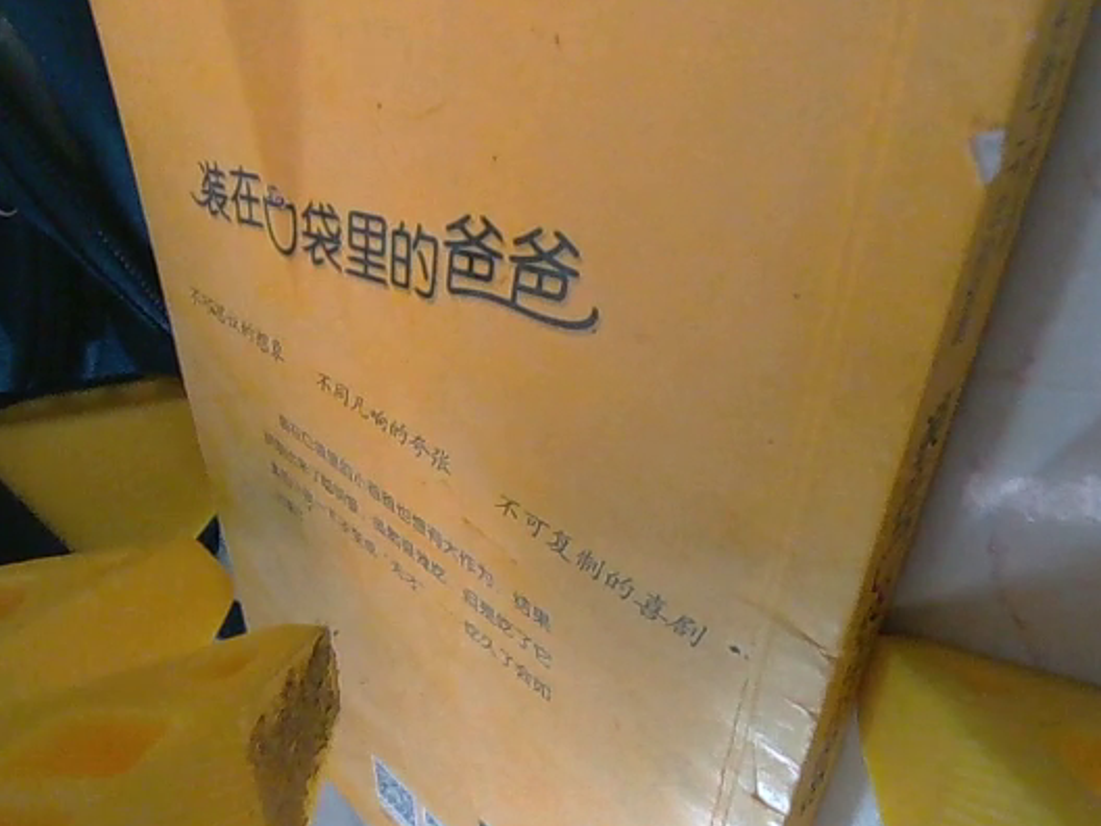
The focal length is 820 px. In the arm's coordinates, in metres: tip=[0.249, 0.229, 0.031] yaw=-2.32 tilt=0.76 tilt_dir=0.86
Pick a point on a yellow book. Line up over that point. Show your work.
Yellow book: at (584, 205)
Where the gripper would land: (616, 652)
Offset right in the image ≈ -0.004 m
Offset up in the image ≈ 0.053 m
Image right, in the arm's axes = (cos(yaw), sin(yaw)) = (cos(-2.32), sin(-2.32)) = (-0.681, -0.732)
Image up, in the arm's axes = (-sin(yaw), cos(yaw)) = (0.732, -0.681)
Move = offset right × image right + offset up × image up = -0.004 × (-0.681, -0.732) + 0.053 × (0.732, -0.681) = (0.042, -0.033) m
New position = tip + move = (0.249, 0.229) + (0.042, -0.033) = (0.291, 0.196) m
Distance to move = √(0.042² + (-0.033)²) = 0.053 m
Lined up to begin with (within 0.02 m)? 0.053 ≥ 0.02, so no
